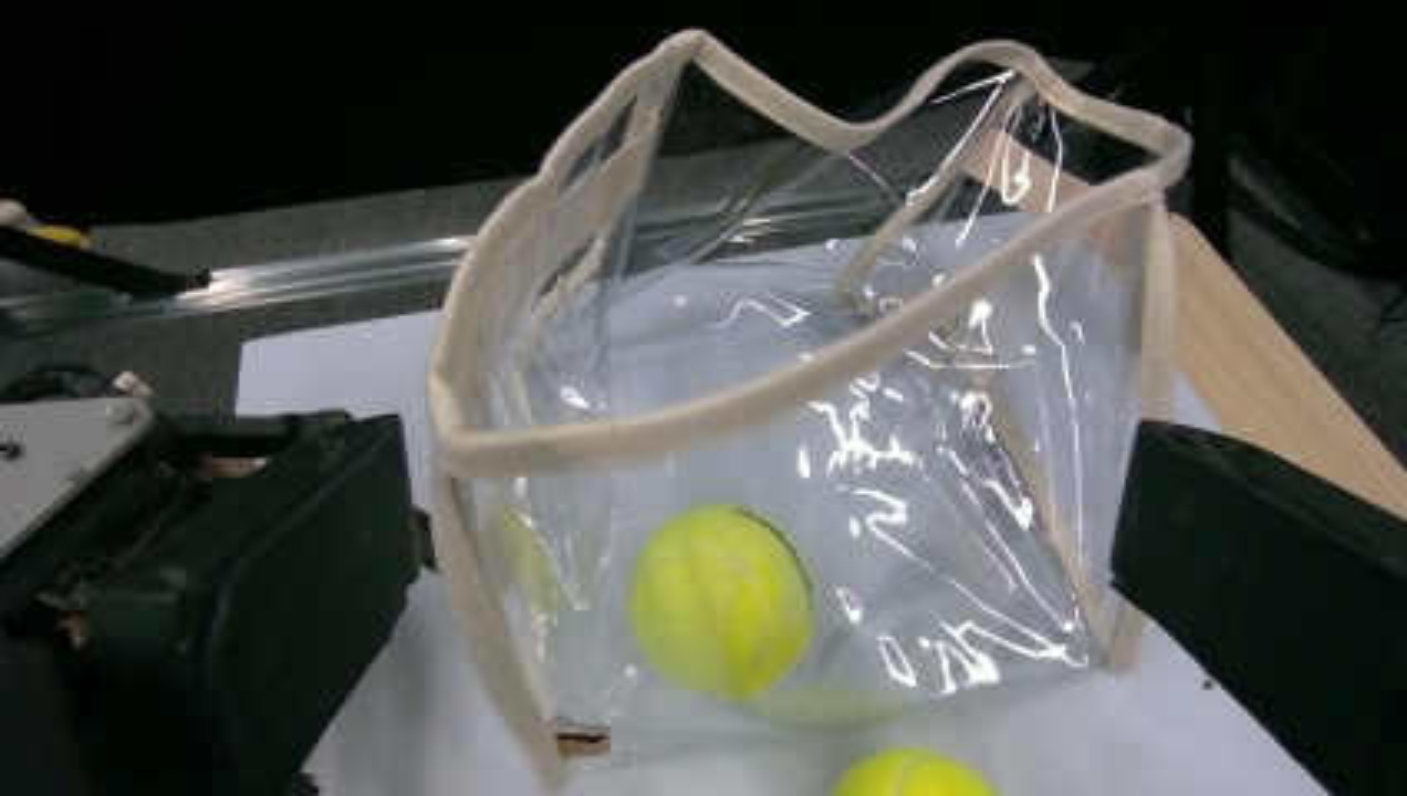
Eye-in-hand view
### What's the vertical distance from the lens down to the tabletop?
31.1 centimeters

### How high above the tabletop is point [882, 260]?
4.8 centimeters

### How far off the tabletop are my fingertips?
21.7 centimeters

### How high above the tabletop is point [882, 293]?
3.5 centimeters

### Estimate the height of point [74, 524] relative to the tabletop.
11.6 centimeters

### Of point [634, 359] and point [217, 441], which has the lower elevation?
point [634, 359]

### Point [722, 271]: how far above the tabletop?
1.8 centimeters

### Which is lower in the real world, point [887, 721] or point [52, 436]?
point [887, 721]

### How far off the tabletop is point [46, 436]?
14.4 centimeters

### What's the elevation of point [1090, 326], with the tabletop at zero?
2.5 centimeters

